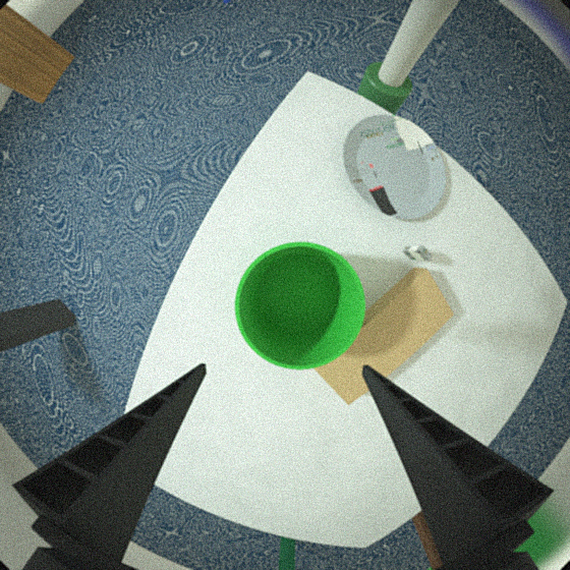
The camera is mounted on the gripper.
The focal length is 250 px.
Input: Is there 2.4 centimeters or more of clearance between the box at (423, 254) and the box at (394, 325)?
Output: Nope.
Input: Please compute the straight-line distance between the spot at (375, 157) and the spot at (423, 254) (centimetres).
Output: 17.1
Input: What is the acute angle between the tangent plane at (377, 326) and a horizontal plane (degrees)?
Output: 0
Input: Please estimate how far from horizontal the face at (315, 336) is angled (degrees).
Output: 86
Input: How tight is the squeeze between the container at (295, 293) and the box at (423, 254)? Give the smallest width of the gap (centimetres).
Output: 10.9
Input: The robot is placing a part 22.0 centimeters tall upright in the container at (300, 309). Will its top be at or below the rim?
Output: Nope.
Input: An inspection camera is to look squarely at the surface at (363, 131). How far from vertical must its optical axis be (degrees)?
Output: 29
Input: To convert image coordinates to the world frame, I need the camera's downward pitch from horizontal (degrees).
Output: 83
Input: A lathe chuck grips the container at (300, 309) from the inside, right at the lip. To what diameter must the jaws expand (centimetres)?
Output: 12.7
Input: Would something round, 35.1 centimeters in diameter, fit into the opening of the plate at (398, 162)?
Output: Nope.
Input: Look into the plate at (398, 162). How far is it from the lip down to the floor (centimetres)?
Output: 1.4
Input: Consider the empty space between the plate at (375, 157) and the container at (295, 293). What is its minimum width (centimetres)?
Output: 10.3
